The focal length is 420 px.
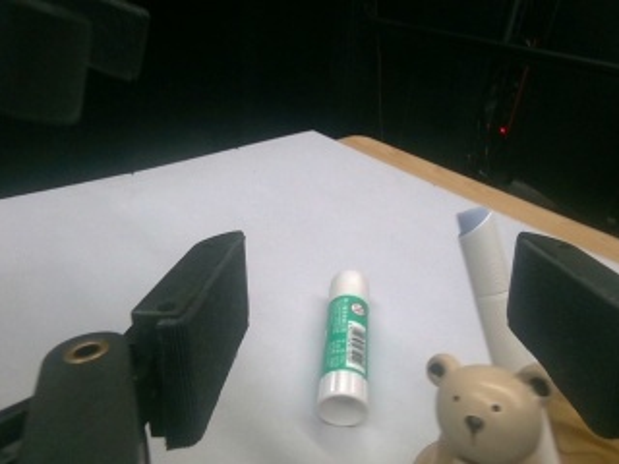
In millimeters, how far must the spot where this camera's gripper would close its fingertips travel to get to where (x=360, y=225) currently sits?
266

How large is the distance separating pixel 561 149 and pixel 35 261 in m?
1.905

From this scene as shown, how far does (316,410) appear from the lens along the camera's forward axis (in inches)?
8.39

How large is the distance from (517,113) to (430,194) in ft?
5.683

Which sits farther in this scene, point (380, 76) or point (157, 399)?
point (380, 76)

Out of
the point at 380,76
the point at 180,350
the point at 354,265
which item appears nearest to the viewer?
the point at 180,350

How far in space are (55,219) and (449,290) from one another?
31.2 cm

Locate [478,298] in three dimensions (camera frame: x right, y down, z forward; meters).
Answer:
(0.057, 0.022, 0.138)

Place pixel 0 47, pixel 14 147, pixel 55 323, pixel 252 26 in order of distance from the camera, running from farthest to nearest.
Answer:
pixel 252 26, pixel 14 147, pixel 55 323, pixel 0 47

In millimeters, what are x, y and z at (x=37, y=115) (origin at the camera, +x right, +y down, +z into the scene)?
(-58, -25, 93)

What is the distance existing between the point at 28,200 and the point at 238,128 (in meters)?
1.006

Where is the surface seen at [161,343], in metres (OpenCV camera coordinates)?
(-0.022, 0.016, 0.063)

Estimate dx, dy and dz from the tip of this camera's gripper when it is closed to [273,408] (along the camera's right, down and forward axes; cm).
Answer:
(-3.3, 8.3, 10.2)

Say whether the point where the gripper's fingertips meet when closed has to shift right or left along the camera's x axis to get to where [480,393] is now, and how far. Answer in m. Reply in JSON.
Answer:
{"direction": "right", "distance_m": 0.029}

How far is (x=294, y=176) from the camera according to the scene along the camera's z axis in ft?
1.481

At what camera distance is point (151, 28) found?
41.26 inches

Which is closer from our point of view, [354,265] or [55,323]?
[55,323]

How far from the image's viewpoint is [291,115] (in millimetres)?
1430

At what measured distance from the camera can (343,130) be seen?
57.43 inches

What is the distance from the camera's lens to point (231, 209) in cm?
38.2

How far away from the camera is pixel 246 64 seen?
4.110ft

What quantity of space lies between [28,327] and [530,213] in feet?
1.536

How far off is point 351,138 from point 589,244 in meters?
0.344

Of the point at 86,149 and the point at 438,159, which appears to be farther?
the point at 438,159

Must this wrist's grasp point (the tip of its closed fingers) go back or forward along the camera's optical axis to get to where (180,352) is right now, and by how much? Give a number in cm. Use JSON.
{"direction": "back", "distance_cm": 4.7}

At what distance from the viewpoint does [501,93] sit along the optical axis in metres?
1.847

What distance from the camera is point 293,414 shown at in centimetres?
21.1
